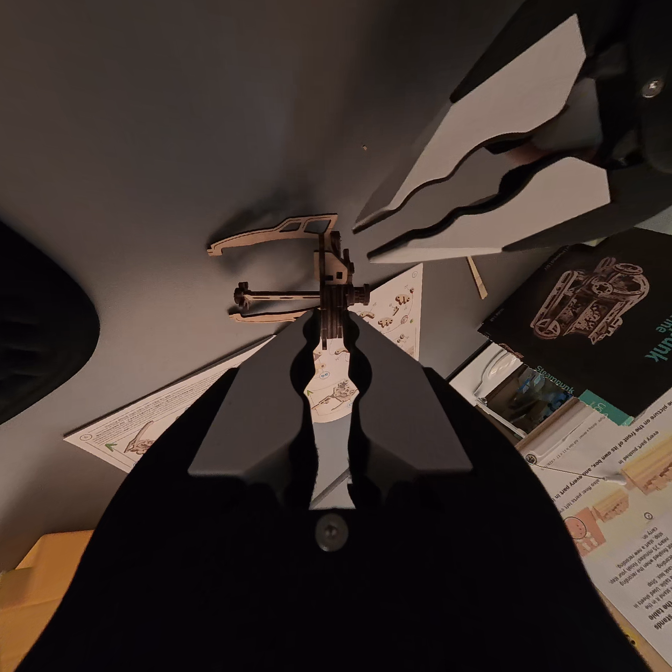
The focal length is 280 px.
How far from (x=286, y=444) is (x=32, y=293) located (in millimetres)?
142

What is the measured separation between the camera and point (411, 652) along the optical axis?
0.125 ft

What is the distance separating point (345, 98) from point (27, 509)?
34.9cm

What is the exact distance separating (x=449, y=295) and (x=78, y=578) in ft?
1.06

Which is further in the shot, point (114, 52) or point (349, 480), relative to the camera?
point (349, 480)

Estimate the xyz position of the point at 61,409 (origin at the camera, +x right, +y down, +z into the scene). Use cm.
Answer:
(-17.3, 4.6, 17.7)

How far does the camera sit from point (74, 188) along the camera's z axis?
12.6cm

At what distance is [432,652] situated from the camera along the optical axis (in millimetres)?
38

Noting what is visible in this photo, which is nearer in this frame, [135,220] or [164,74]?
[164,74]

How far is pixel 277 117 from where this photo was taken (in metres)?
0.15

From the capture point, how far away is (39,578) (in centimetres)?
20.1

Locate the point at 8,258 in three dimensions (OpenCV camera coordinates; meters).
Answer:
(-0.137, -0.032, 0.118)

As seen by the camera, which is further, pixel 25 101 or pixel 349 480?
pixel 349 480

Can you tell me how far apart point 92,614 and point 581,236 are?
0.19m

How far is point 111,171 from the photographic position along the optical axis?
128 millimetres

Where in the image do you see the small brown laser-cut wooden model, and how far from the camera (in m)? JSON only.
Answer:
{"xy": [333, 276], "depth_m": 0.152}

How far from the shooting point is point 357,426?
75 millimetres

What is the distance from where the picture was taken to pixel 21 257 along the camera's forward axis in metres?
0.12
